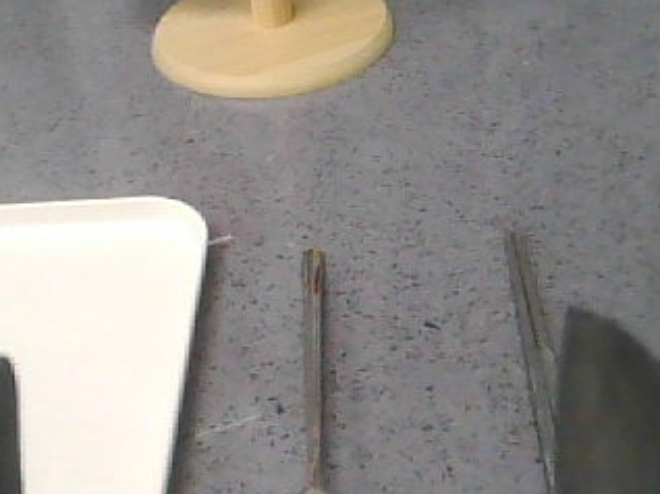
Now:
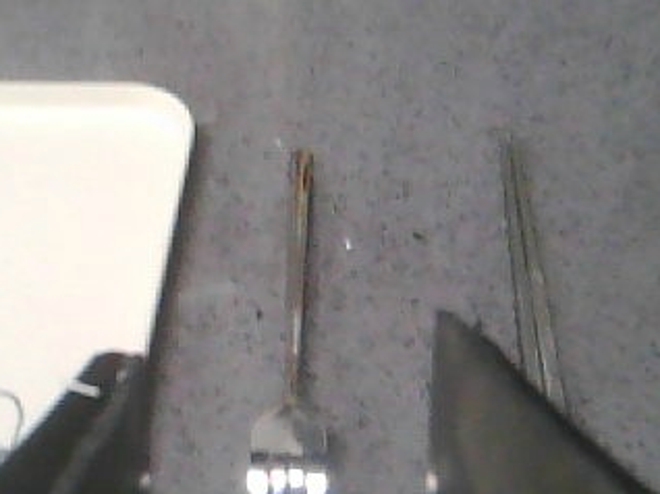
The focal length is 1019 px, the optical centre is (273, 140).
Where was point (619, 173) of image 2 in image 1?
[621, 254]
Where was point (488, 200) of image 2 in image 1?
[496, 286]
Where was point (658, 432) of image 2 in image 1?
out of view
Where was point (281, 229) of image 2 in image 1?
[297, 326]
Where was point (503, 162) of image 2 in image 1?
[508, 250]
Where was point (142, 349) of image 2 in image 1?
[165, 449]
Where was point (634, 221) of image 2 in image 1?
[638, 298]
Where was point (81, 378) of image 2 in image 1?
on the gripper
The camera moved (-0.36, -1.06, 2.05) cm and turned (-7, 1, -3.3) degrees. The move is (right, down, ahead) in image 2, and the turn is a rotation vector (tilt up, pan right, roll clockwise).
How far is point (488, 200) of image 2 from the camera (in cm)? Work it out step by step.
Same point in image 1: (496, 286)
Lens distortion: small
Without the rotation = (496, 286) rotated by (7, -1, 3.3) degrees = (470, 172)
Disparity in y = 172 - 200 = -28 px
Pixels from centre = 172 - 140 = 32 px
Depth = (focal length × move down - pixels from centre × move ahead) / disparity = (1019 × (-1.06) - 32 × 2.05) / (-28) = (-1080.14 - 65.6) / (-28) = -1145.74 / (-28) = 40.9 cm
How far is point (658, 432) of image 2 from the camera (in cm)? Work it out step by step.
Same point in image 1: out of view, so can't triangulate
Estimated depth ≈ 32.9 cm
